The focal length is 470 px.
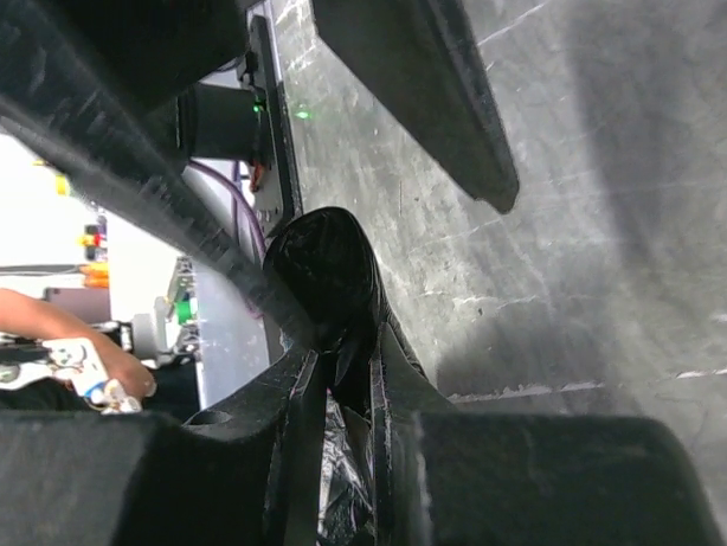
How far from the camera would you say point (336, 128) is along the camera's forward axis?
12.01 inches

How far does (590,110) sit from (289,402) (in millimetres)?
129

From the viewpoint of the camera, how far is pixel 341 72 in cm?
29.7

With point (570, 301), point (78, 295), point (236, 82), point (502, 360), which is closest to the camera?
point (570, 301)

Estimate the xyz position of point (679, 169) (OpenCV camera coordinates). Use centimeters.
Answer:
(8.5, -2.8, 12.3)

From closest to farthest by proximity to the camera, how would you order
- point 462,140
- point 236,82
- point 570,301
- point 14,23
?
point 14,23 → point 462,140 → point 570,301 → point 236,82

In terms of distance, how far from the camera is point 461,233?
0.663ft

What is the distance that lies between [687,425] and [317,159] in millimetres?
273

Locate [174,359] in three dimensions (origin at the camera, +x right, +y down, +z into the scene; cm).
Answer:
(-41.1, 18.8, 101.4)

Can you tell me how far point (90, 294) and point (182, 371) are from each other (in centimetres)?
157.0

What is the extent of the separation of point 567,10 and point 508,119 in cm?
3.9

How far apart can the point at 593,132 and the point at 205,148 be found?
32.7 centimetres

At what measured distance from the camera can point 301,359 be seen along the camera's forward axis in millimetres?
107

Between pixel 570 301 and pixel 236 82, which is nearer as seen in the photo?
pixel 570 301

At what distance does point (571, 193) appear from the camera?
6.02 inches

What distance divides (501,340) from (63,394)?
98.4 cm

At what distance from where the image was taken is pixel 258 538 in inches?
2.45

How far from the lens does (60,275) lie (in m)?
2.371

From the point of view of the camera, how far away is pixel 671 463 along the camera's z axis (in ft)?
0.102

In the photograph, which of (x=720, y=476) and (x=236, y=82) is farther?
(x=236, y=82)

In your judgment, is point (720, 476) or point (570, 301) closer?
point (720, 476)

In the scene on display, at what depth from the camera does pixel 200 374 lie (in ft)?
2.615

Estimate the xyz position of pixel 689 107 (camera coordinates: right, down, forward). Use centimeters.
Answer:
(8.6, -4.4, 12.0)
